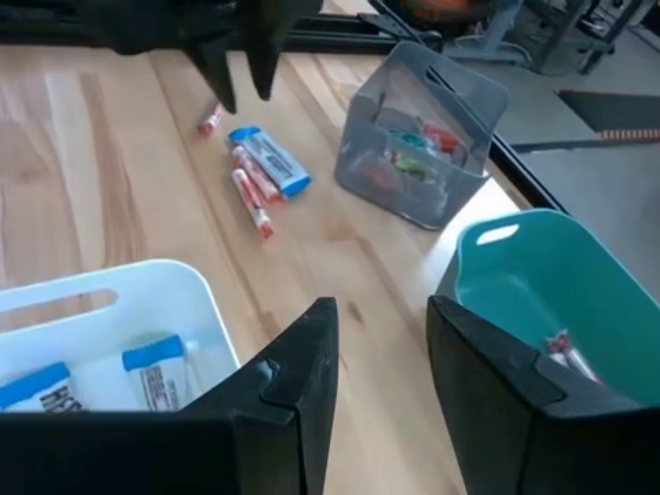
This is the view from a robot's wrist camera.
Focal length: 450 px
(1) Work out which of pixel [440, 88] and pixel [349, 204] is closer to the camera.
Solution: pixel [349, 204]
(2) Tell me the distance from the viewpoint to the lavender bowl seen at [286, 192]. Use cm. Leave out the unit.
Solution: No lavender bowl in this image
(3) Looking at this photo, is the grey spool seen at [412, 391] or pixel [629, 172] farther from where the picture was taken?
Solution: Not in frame
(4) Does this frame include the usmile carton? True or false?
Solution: False
